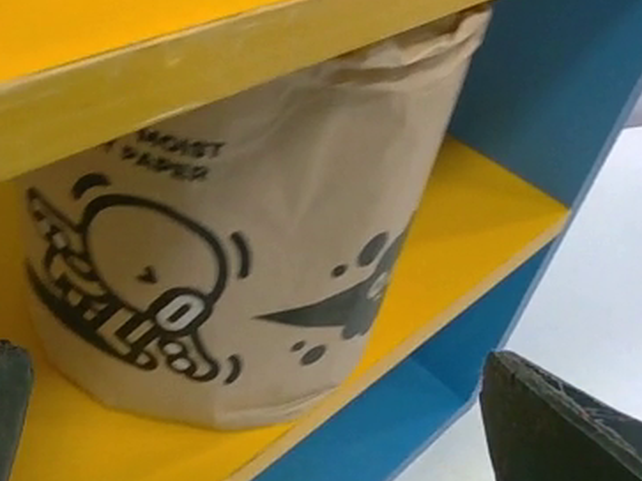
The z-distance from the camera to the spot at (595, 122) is 302 mm.
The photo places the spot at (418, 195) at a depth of 188 mm.
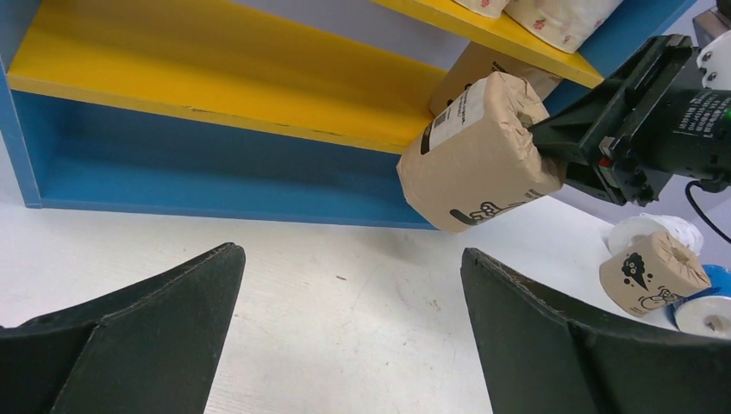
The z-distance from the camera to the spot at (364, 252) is 465 mm.
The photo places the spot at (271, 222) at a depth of 434 mm.
